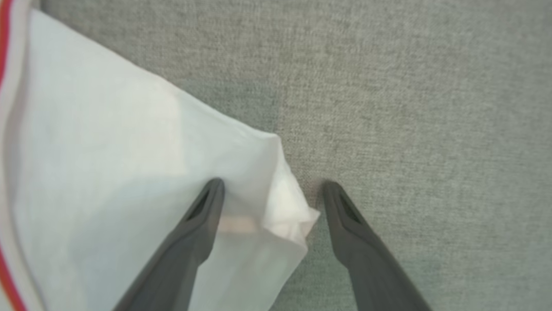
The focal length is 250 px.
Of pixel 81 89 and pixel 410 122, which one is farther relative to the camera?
pixel 410 122

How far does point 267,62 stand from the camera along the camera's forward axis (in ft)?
0.280

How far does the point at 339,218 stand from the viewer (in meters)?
0.082

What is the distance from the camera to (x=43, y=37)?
2.79 inches

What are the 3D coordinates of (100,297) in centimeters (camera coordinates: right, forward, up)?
(-6.6, 8.8, -5.4)

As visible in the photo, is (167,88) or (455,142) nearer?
(167,88)

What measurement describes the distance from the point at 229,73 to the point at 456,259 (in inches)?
5.15

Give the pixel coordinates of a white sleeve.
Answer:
[288,213]

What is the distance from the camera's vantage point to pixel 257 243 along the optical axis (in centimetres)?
9.6

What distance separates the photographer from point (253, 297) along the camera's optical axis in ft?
0.330

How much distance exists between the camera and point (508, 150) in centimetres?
11.4

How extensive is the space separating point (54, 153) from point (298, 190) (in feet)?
0.271

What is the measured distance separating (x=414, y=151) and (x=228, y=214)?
3.04 inches

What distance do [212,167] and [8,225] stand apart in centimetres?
7.2

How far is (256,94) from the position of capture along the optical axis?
86mm

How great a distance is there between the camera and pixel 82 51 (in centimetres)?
7.4

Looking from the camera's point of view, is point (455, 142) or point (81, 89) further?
point (455, 142)

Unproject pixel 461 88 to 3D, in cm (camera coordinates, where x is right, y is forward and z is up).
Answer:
(7.3, 10.2, 2.6)
